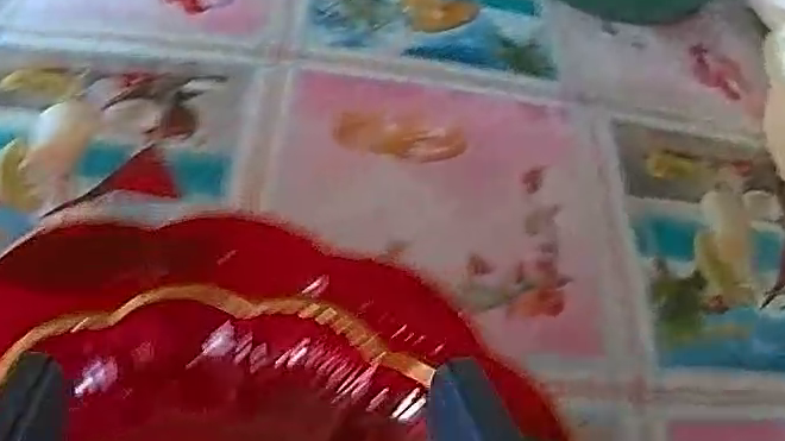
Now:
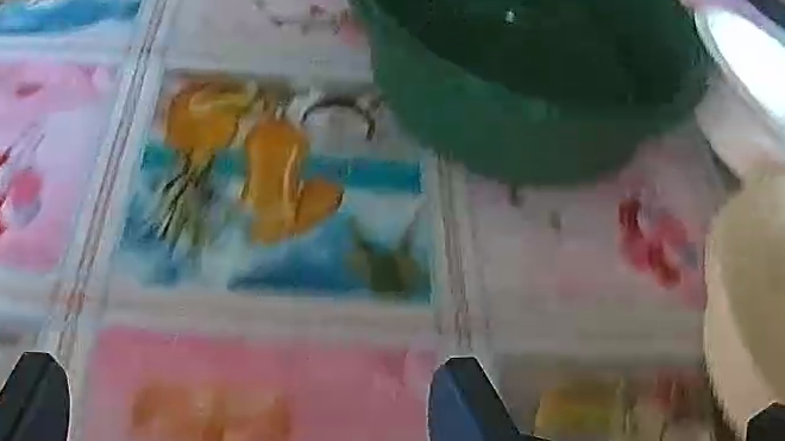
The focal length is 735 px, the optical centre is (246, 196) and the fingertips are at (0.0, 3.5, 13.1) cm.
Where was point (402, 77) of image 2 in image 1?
out of view
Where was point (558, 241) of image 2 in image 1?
[644, 61]
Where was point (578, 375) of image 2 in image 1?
[673, 145]
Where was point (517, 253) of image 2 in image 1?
[615, 63]
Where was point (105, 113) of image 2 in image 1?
out of view
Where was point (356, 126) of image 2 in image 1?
out of view
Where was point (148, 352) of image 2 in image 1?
[343, 89]
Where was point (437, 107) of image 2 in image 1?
out of view
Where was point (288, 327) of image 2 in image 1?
[453, 83]
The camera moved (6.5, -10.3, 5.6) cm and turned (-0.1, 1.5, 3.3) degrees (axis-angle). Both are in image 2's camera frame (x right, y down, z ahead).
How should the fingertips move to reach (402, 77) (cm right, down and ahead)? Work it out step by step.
Same point in image 1: out of view, so can't triangulate
Depth: about 29.1 cm
Right of the camera: about 6.3 cm
Down from the camera: about -4.8 cm
Offset = (right, down, depth) - fingertips = (6.3, -4.8, 29.1) - (0.0, 3.5, 13.1) = (6.3, -8.3, 16.0) cm
If I closed now, would that point be between the fingertips? no
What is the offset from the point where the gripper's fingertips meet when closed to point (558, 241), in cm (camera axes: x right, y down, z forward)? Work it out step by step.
Same point in image 1: (644, 61)
Lens distortion: too large to triangulate
Depth: about 28.9 cm
Right of the camera: about 13.1 cm
Down from the camera: about 1.9 cm
Offset = (right, down, depth) - fingertips = (13.1, 1.9, 28.9) - (0.0, 3.5, 13.1) = (13.1, -1.6, 15.8) cm
If I closed now, would that point be between the fingertips? no
